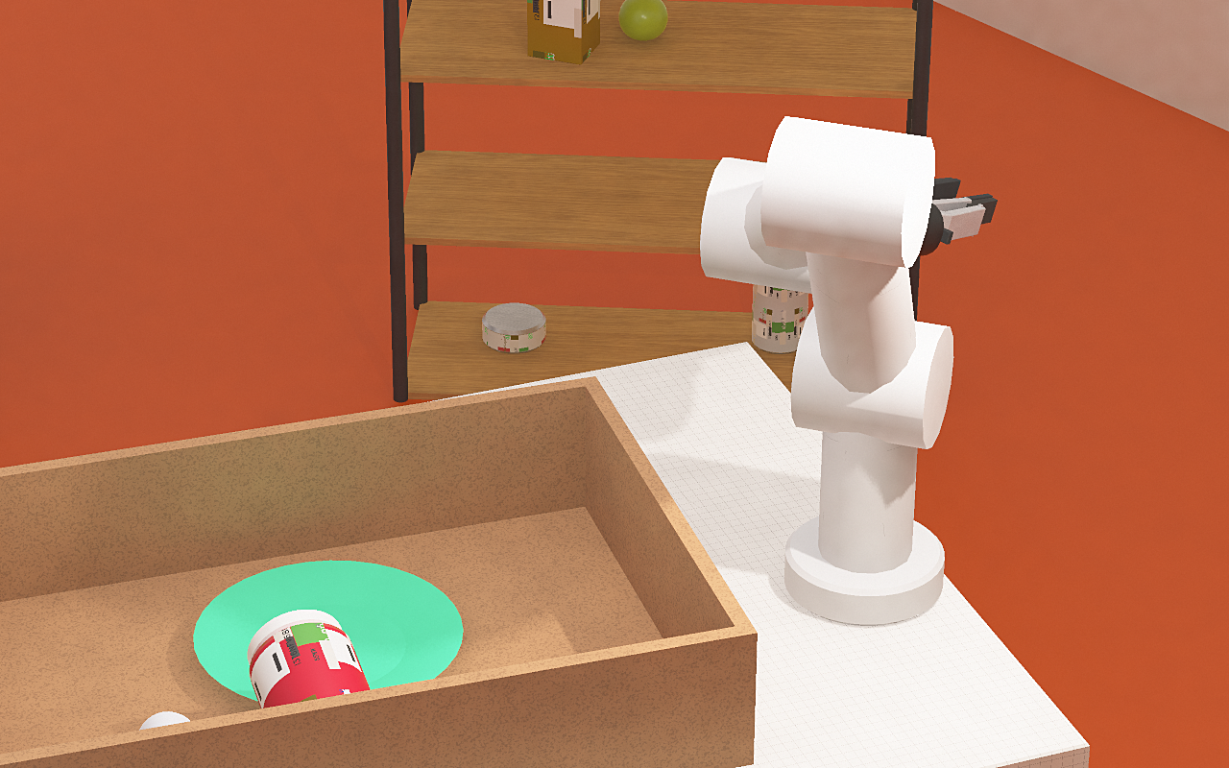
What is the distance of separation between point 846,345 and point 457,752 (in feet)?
1.431

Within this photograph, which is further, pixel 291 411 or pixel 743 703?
pixel 291 411

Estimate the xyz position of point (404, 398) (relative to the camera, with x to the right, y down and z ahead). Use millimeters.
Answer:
(-274, 19, 5088)

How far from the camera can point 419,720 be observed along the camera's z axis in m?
2.844

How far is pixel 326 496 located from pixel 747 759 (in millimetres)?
452

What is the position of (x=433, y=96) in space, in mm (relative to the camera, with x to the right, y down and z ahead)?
(-273, -434, 5880)

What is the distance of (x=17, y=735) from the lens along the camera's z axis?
298.2 cm

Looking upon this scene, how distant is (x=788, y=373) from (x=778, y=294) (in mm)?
106

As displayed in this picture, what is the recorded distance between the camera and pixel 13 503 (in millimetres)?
3102

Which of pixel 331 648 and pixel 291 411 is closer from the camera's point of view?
pixel 331 648

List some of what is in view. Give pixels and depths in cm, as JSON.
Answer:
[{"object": "plate", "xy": [365, 606], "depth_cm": 313.2}]

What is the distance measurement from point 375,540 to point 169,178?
2493 mm

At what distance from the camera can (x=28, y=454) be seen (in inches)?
195.66

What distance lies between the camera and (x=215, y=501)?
315.9 cm

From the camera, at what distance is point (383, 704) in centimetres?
282.7

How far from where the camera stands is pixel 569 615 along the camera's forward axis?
3131 mm

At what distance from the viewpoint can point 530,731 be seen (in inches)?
113.38

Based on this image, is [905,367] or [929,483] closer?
[905,367]
